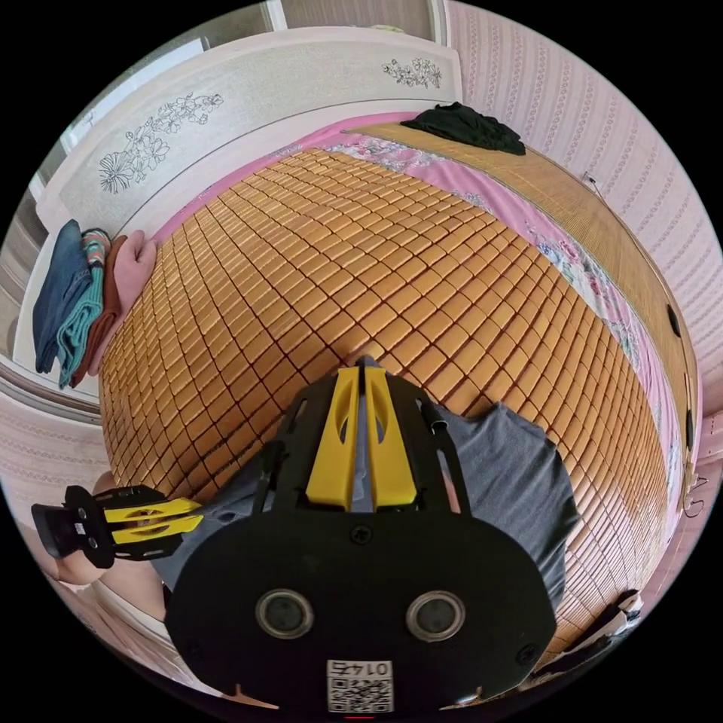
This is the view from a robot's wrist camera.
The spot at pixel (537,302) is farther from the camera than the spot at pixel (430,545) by 0.175 metres.
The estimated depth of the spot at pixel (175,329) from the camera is 0.249 metres.
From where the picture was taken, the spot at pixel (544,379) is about 0.187 metres away.
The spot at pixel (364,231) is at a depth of 0.265 metres.
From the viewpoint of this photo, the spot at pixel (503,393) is 0.187 metres away.
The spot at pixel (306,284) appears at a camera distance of 0.241 metres.
